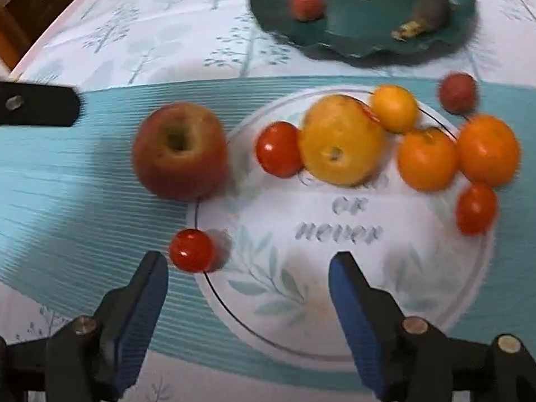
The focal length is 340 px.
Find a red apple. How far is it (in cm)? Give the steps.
Position in the image: (181, 150)
Edge pixels: (179, 102), (179, 200)
Size in the image = 200 - 102 = 98 px
Actual size ≈ 6.3 cm
Distance from the camera = focal length · actual size / size in the image = 340 · 6.3 / 98 = 21.9 cm
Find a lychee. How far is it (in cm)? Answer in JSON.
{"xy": [306, 6], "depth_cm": 30.2}
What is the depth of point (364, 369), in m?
0.07
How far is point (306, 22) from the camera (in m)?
0.32
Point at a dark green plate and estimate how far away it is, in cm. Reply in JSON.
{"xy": [359, 30], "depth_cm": 29.4}
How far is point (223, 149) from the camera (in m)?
0.22
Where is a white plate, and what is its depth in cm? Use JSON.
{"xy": [302, 259], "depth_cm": 19.8}
